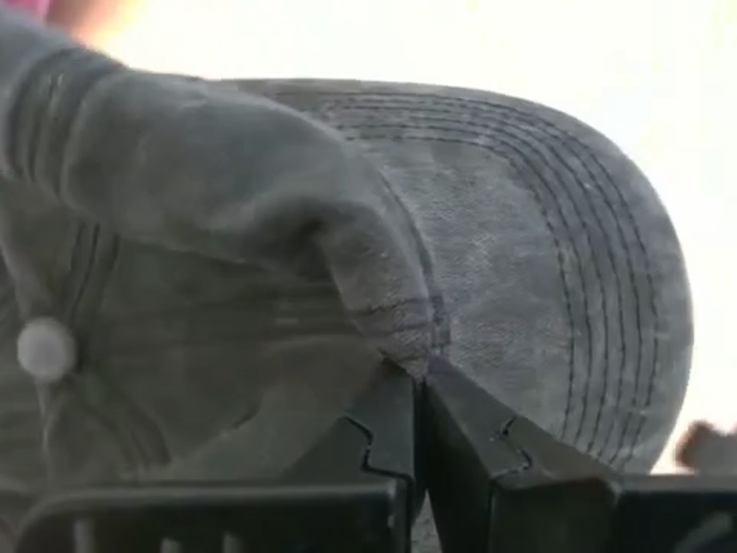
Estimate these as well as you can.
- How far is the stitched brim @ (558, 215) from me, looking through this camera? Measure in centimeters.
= 12.4
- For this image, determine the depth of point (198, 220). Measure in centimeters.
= 10.4
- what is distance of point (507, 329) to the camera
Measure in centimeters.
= 11.5
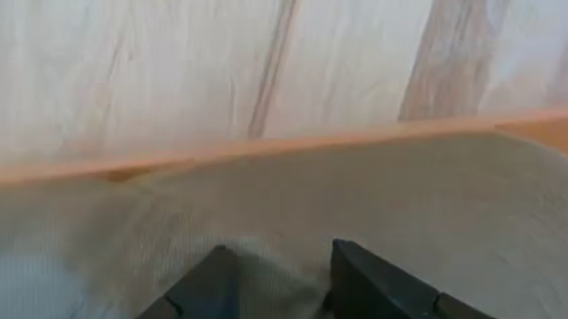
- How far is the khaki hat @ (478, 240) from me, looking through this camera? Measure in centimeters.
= 12.2
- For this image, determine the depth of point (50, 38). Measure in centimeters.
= 13.4
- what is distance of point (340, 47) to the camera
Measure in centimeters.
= 14.3
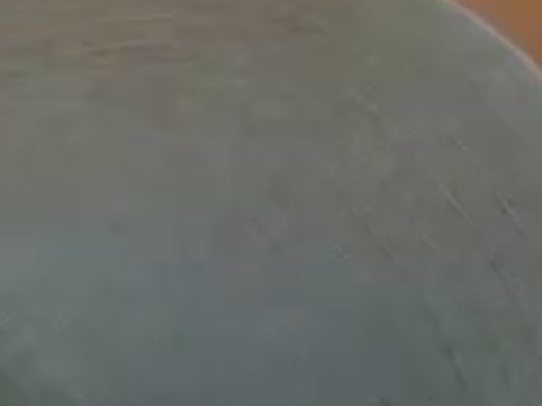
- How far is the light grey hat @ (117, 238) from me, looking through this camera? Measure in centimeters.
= 10.8
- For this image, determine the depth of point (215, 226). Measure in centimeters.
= 11.0
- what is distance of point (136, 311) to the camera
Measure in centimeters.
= 10.8
